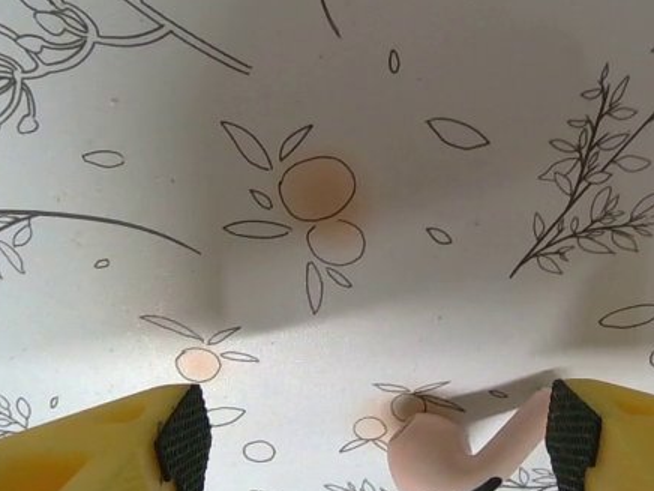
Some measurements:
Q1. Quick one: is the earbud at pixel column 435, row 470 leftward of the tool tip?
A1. No

